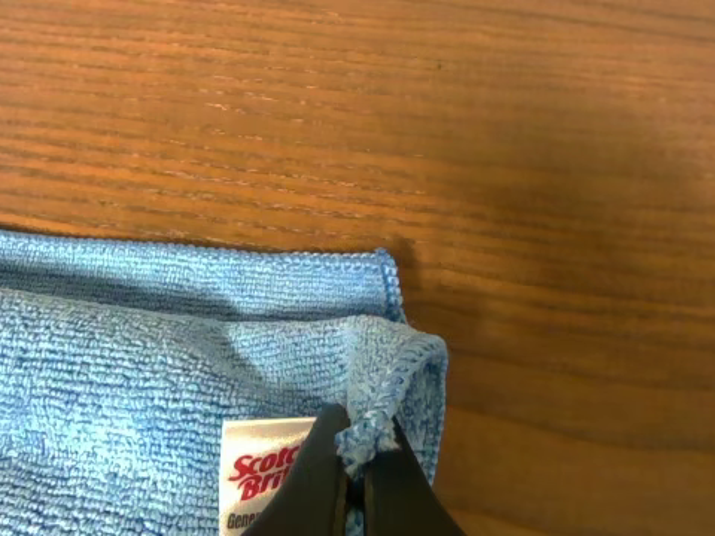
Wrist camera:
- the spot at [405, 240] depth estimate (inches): 5.8
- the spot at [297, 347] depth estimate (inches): 4.6
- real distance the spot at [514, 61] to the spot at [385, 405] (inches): 5.5
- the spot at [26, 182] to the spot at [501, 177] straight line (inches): 6.0
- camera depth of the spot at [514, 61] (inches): 6.8
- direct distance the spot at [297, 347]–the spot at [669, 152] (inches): 5.5
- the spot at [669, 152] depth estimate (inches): 6.3
